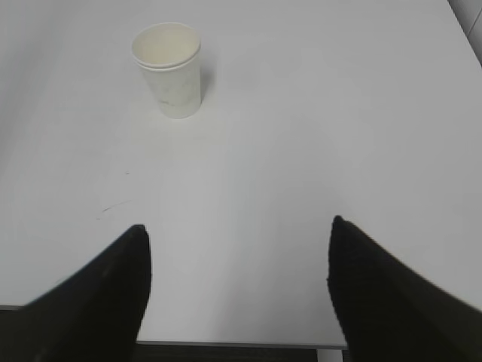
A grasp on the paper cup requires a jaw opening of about 6.3 centimetres.
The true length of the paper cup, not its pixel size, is 10.1 centimetres.
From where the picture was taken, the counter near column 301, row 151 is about 40.2 centimetres away.
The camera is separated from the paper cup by 37.3 centimetres.
